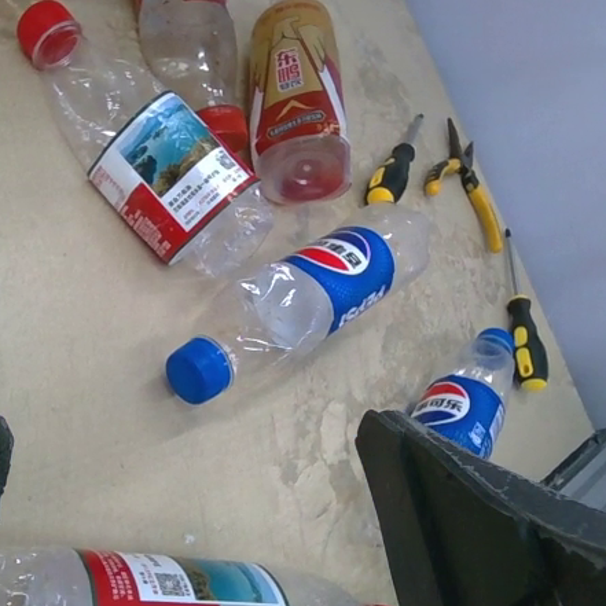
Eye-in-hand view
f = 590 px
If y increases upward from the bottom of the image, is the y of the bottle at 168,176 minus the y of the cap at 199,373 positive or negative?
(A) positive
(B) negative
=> A
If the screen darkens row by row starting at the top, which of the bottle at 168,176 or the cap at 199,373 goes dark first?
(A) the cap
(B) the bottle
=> B
